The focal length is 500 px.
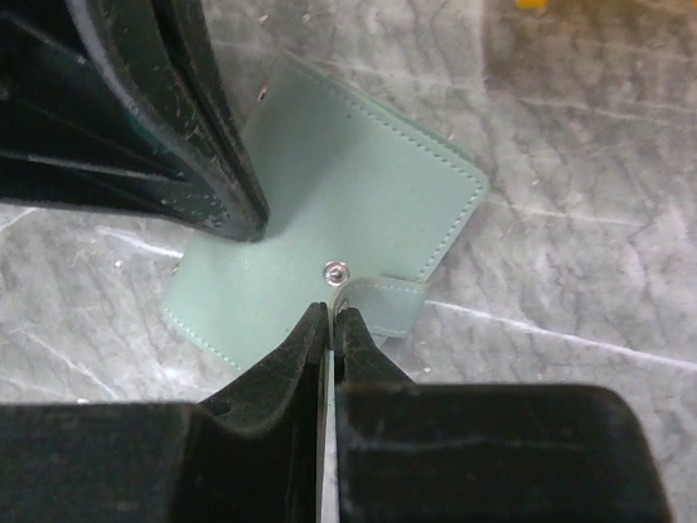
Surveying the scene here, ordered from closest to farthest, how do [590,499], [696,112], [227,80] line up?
[590,499], [696,112], [227,80]

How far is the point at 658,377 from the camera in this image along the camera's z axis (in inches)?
6.56

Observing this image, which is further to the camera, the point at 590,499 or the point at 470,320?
the point at 470,320

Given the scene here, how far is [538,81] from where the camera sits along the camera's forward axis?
15.5 centimetres

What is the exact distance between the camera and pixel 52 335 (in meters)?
0.212

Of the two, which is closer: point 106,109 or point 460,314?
point 106,109

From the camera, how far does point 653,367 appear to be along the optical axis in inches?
6.55

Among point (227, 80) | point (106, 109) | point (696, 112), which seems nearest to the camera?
point (106, 109)

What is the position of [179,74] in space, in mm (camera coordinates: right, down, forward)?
(-37, -41, 108)

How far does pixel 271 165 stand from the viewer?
16.6cm

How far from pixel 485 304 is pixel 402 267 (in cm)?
3.3

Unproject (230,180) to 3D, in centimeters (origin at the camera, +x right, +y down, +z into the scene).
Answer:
(-3.2, -2.2, 13.4)

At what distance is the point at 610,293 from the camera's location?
16.4 cm

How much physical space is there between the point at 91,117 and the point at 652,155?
0.524 feet

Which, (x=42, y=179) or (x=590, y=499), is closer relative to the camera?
(x=590, y=499)

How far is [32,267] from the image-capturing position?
0.207m

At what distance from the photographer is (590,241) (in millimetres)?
162

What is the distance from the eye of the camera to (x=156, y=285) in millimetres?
197

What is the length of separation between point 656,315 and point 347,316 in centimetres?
10.5

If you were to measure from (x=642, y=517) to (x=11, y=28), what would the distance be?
4.50 inches

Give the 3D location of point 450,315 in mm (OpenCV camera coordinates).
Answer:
(36, 19, 176)
